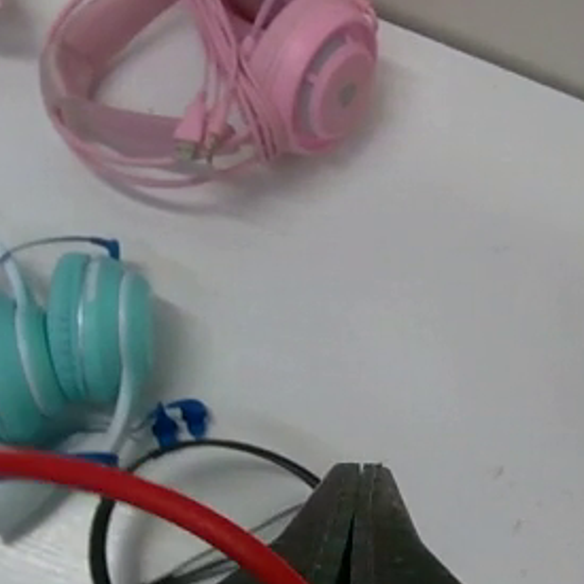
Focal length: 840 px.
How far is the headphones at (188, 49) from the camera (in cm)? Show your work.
Actual size ≈ 21.8 cm
Opposite edges: (43, 86), (370, 4)
Size in the image = √((370 − 43)² + (86 − 4)²) = 337 px
Distance = focal length × actual size / size in the image = 840 × 21.8 / 337 = 54.3 cm
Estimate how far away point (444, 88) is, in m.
0.625
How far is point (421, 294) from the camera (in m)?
0.576
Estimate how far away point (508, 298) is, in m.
0.584
